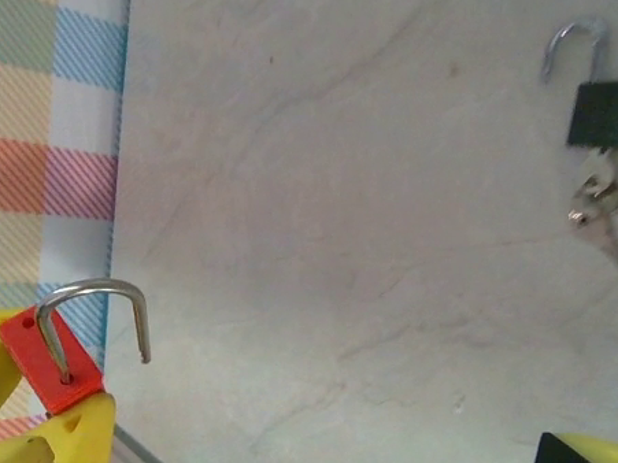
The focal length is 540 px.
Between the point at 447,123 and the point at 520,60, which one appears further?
the point at 447,123

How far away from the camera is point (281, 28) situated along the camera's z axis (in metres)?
0.437

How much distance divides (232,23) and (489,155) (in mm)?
301

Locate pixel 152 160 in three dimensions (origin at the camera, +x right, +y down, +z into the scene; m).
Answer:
(-0.175, -0.079, 0.601)

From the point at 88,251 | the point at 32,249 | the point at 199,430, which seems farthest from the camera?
the point at 88,251

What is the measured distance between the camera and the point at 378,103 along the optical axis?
1.157ft

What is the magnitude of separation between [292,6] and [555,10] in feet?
0.713

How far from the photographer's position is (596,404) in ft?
0.789

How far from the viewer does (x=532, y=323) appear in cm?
26.6

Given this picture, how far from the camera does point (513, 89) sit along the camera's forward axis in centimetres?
28.4

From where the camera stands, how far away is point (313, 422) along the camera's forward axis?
37.6 centimetres

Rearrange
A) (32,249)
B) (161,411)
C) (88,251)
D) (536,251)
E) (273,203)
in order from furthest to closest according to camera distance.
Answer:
(88,251)
(32,249)
(161,411)
(273,203)
(536,251)

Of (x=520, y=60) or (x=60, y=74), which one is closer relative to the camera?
(x=520, y=60)

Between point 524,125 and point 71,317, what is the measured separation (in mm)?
616

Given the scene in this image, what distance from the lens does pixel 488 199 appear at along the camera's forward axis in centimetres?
28.9

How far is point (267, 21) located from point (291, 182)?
0.144 m

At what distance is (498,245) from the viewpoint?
11.12 inches

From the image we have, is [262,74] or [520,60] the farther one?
[262,74]

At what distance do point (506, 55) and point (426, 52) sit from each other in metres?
0.053

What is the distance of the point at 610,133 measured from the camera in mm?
237

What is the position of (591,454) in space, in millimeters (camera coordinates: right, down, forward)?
(42, 33, 80)

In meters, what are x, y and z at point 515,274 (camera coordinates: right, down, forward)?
(0.104, 0.022, 0.274)

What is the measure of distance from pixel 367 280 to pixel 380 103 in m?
0.114
